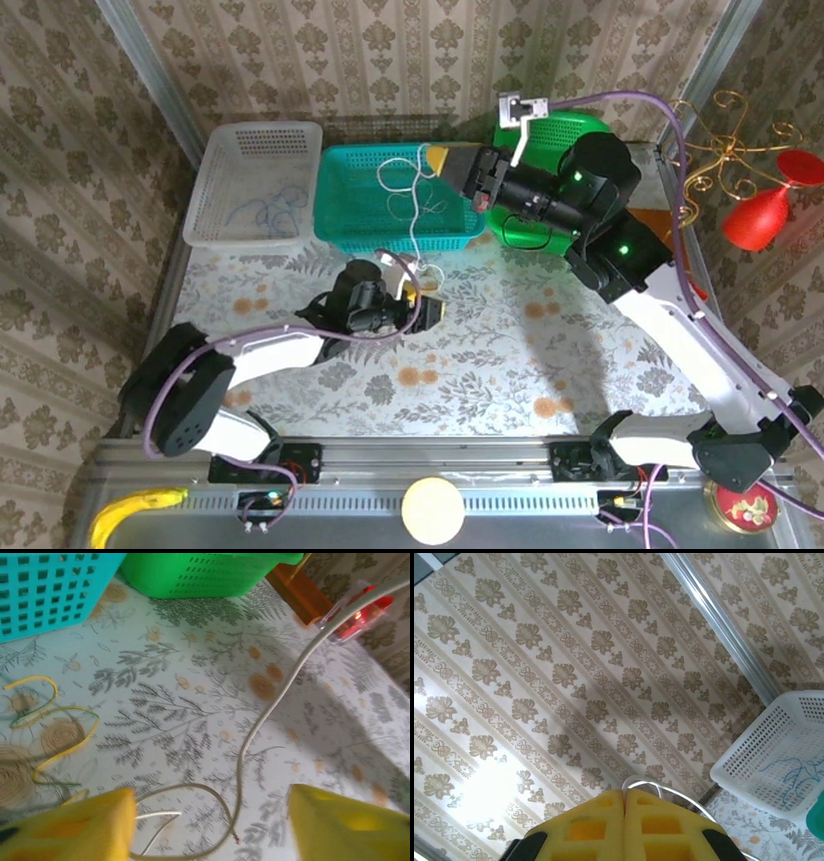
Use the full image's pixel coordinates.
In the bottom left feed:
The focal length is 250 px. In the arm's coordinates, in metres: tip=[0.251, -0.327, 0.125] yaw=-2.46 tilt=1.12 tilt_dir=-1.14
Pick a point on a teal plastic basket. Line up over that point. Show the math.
Teal plastic basket: pixel (38, 591)
Where the gripper would land: (143, 835)
Gap right in the picture ≈ -0.103 m
Gap up in the picture ≈ 0.127 m
Picture right, in the arm's axes = (cos(yaw), sin(yaw)) = (cos(-2.46), sin(-2.46)) = (-0.777, -0.630)
Picture up, in the arm's axes = (-sin(yaw), cos(yaw)) = (0.630, -0.777)
Move = gap right × picture right + gap up × picture up = -0.103 × (-0.777, -0.630) + 0.127 × (0.630, -0.777) = (0.160, -0.034) m
New position = tip + move = (0.251, -0.327) + (0.160, -0.034) = (0.411, -0.361) m
Distance to move = √(0.160² + (-0.034)²) = 0.164 m
Already lined up (within 0.02 m)? 0.164 ≥ 0.02, so no
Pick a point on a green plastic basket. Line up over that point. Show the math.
Green plastic basket: pixel (205, 575)
Where the gripper would land: (143, 835)
Gap right in the picture ≈ 0.019 m
Gap up in the picture ≈ 0.256 m
Picture right, in the arm's axes = (cos(yaw), sin(yaw)) = (cos(-2.46), sin(-2.46)) = (-0.777, -0.630)
Picture up, in the arm's axes = (-sin(yaw), cos(yaw)) = (0.630, -0.777)
Move = gap right × picture right + gap up × picture up = 0.019 × (-0.777, -0.630) + 0.256 × (0.630, -0.777) = (0.147, -0.211) m
New position = tip + move = (0.251, -0.327) + (0.147, -0.211) = (0.398, -0.538) m
Distance to move = √(0.147² + (-0.211)²) = 0.257 m
Already lined up (within 0.02 m)? 0.257 ≥ 0.02, so no
